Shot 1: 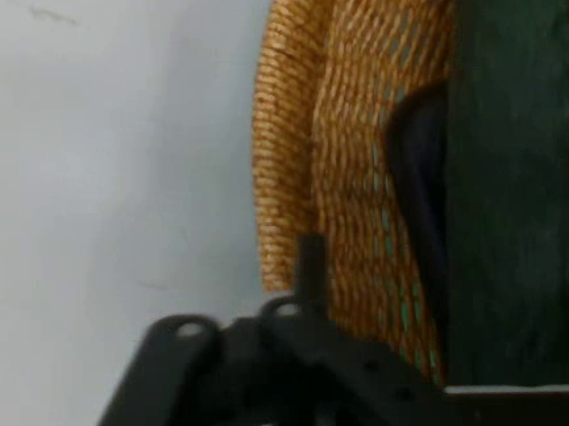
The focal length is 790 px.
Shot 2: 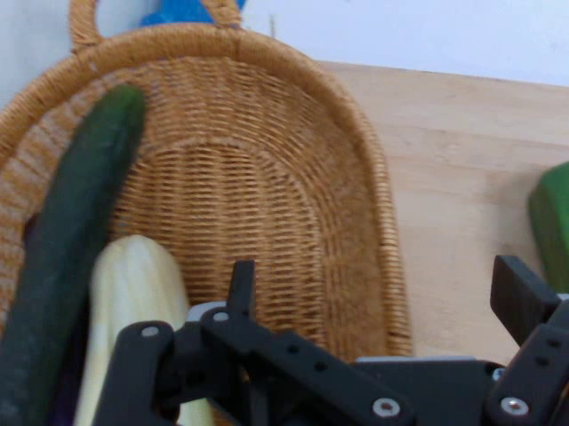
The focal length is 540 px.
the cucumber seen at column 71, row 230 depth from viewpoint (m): 0.309
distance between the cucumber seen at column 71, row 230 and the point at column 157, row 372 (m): 0.218
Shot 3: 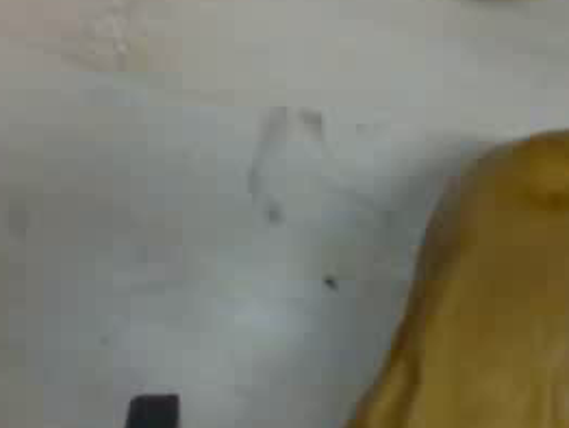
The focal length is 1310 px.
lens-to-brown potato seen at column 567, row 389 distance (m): 0.171
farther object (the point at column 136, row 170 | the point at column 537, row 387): point at column 136, row 170
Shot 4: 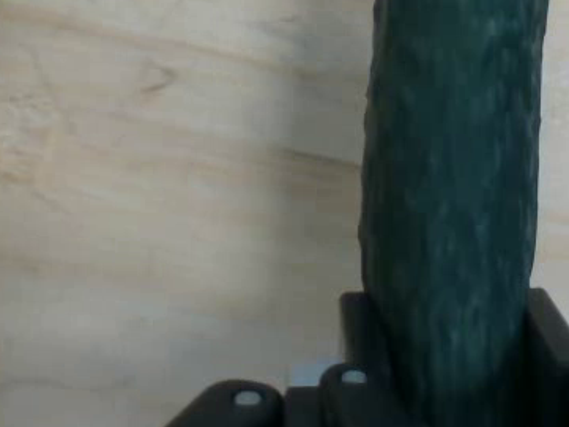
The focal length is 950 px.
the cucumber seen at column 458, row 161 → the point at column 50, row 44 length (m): 0.127
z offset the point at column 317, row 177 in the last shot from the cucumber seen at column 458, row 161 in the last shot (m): 0.080
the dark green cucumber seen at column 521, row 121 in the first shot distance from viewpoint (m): 0.196
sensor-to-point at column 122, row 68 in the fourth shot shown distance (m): 0.252
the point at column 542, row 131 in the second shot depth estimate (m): 0.352
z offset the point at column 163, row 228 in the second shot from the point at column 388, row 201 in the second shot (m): 0.085
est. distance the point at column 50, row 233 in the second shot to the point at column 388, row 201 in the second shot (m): 0.189
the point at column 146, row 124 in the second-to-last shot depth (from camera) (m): 0.240
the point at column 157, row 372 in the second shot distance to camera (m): 0.114
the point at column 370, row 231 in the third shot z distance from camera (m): 0.233
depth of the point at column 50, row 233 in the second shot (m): 0.307
